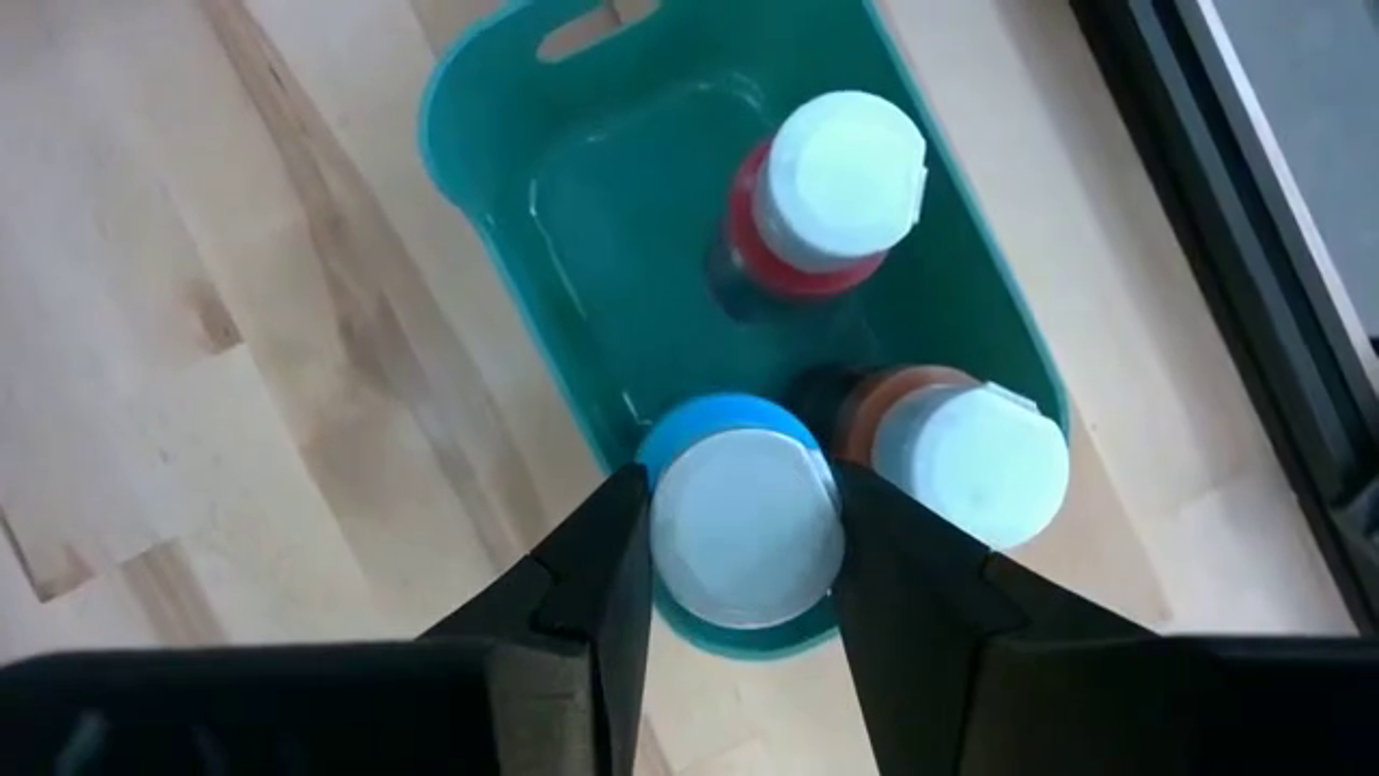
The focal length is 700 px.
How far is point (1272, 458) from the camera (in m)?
0.22
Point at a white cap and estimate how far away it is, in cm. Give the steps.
Location: (744, 503)
Edge pixels: (727, 431), (762, 626)
Size in pixels = √((762 - 727)² + (626 - 431)²) = 198 px
Actual size ≈ 2.7 cm
Distance from the camera = focal length · actual size / size in pixels = 700 · 2.7 / 198 = 9.5 cm
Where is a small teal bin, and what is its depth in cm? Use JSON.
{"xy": [587, 147], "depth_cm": 20.9}
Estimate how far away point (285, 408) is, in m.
0.21
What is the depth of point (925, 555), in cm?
7.5
